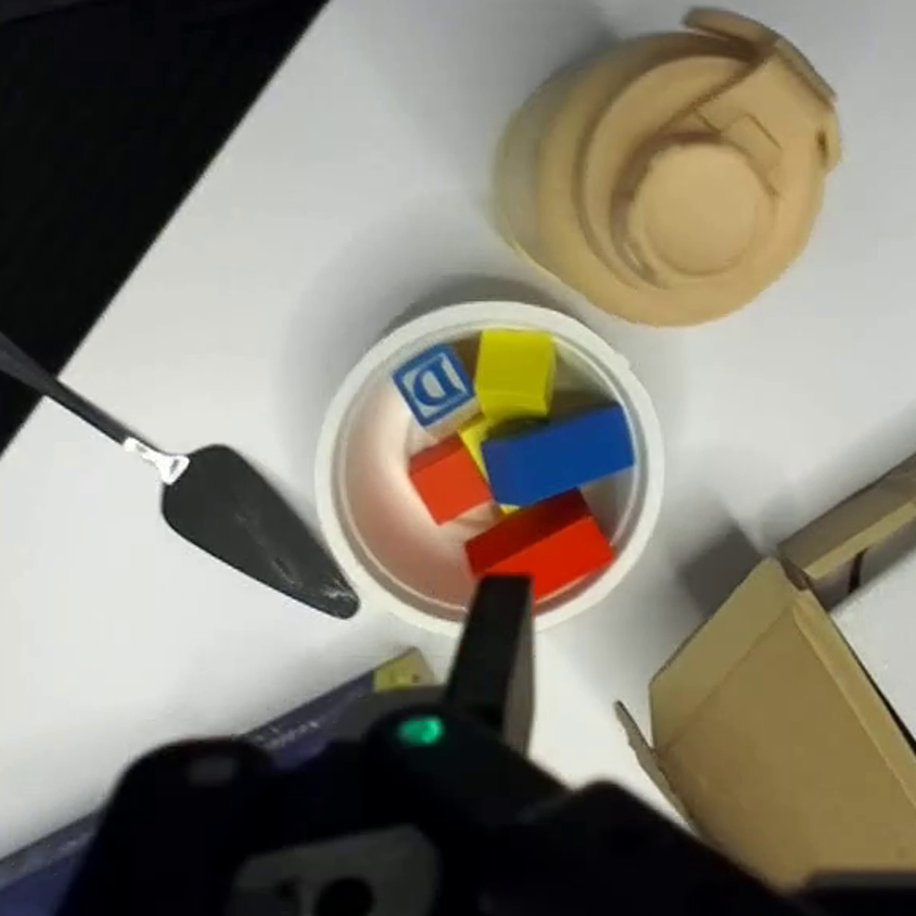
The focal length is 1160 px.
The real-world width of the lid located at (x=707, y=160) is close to 0.079 metres.
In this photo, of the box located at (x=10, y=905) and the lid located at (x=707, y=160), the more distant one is the box.
